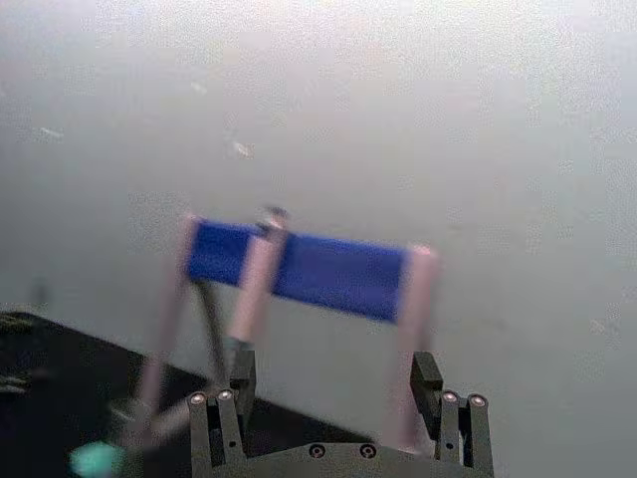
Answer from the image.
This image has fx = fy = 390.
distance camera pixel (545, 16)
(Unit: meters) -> 0.383 meters
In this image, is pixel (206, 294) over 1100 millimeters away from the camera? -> No
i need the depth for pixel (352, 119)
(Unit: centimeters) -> 47.9 centimeters
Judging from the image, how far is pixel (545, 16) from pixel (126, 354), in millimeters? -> 753 millimeters
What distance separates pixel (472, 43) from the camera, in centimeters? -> 41.3 centimeters
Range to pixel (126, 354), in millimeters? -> 674 millimeters
